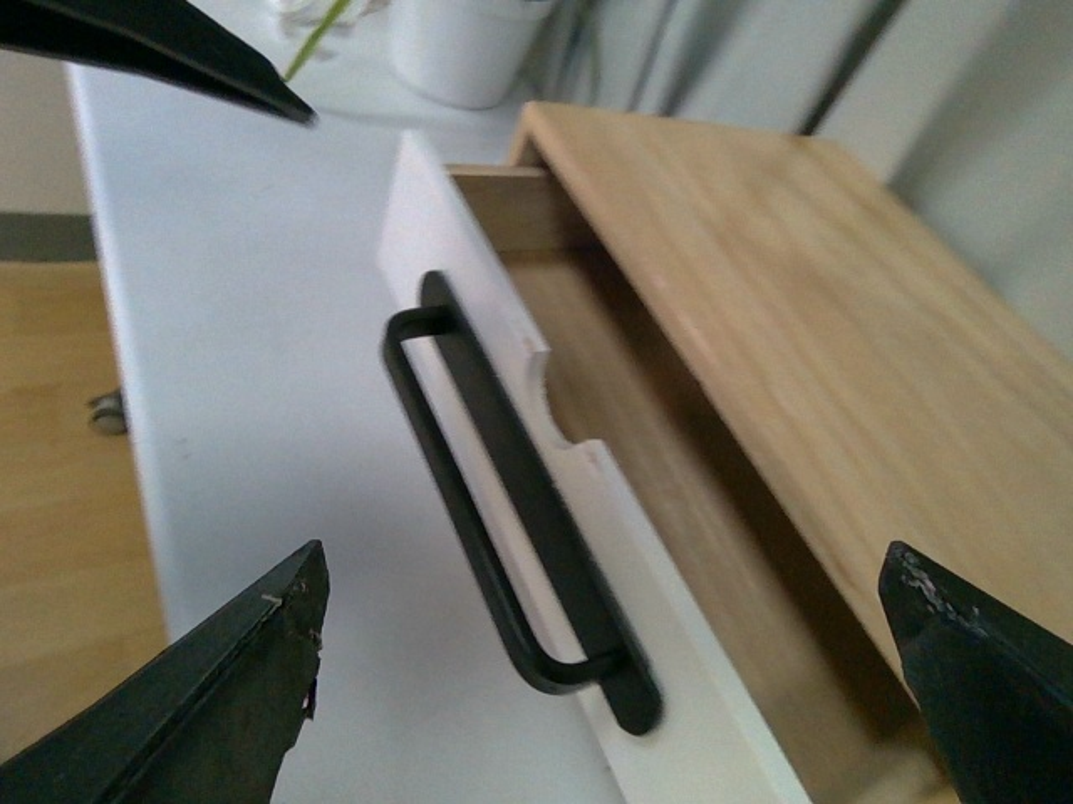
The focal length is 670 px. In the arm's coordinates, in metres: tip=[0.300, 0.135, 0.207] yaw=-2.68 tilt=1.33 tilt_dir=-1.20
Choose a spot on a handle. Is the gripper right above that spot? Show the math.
Handle: at (616, 665)
Where the gripper would land: (460, 718)
Error right in the picture ≈ 0.063 m
Error up in the picture ≈ 0.040 m
Picture right, in the arm's axes = (cos(yaw), sin(yaw)) = (cos(-2.68), sin(-2.68)) = (-0.895, -0.445)
Picture up, in the arm's axes = (-sin(yaw), cos(yaw)) = (0.445, -0.895)
Move = error right · picture right + error up · picture up = 0.063 · (-0.895, -0.445) + 0.040 · (0.445, -0.895) = (-0.039, -0.064) m
Goal = tip + move = (0.300, 0.135) + (-0.039, -0.064) = (0.261, 0.071) m
Length of the move = √((-0.039)² + (-0.064)²) = 0.075 m
Lined up (within 0.02 m)? 0.075 ≥ 0.02, so no
